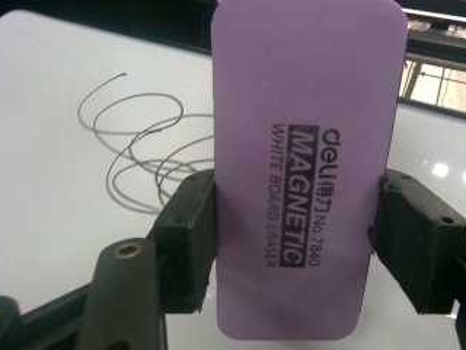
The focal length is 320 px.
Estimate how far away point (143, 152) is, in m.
0.18
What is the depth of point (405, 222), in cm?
7.8
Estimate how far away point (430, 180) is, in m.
0.14
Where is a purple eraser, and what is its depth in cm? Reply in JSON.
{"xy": [307, 54], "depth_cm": 8.0}
